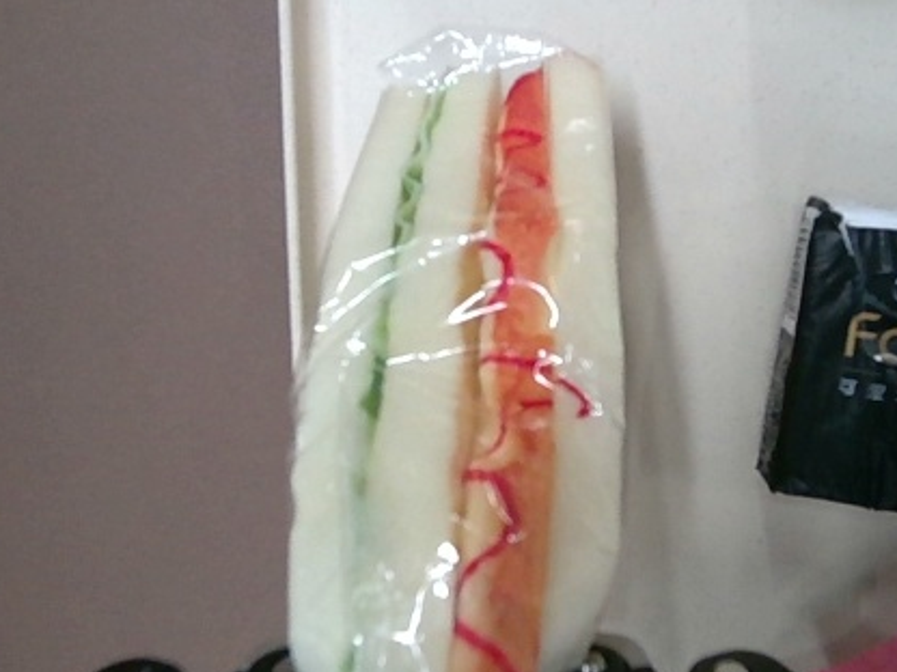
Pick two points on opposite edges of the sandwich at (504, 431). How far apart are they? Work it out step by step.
Actual size ≈ 4.9 cm
Edges: (295, 423), (623, 436)
Size in pixels = √((623 - 295)² + (436 - 423)²) = 328 px
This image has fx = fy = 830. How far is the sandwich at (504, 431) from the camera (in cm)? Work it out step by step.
Depth = focal length × actual size / size in pixels = 830 × 4.9 / 328 = 12.4 cm
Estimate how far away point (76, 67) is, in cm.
24.1
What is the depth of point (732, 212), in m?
0.22
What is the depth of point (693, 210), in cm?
22.1
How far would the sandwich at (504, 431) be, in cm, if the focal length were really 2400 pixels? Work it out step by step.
Depth = focal length × actual size / size in pixels = 2400 × 4.9 / 328 = 35.9 cm
